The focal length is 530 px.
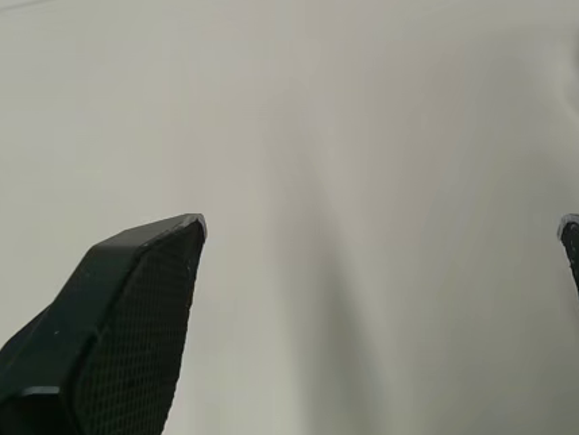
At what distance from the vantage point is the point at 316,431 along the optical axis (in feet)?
0.498

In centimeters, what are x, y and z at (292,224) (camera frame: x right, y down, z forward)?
(0.1, 0.2, 19.0)

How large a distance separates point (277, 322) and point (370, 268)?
35 mm

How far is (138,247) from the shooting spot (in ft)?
0.250

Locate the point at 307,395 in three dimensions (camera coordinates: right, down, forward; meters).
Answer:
(0.005, 0.052, 0.158)

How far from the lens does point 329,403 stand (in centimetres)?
15.5

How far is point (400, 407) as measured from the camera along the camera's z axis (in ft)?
0.487

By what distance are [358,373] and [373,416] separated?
13 millimetres

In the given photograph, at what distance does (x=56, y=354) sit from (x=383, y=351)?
0.378 feet

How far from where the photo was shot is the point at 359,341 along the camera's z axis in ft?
0.536

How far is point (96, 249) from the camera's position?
0.253 feet

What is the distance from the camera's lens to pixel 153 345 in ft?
0.252

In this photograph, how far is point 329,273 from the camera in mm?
177

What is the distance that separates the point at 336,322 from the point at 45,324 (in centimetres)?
11.4

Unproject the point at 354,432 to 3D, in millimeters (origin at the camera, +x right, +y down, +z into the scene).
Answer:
(18, 60, 149)

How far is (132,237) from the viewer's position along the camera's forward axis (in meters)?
0.084

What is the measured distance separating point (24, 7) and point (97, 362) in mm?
298
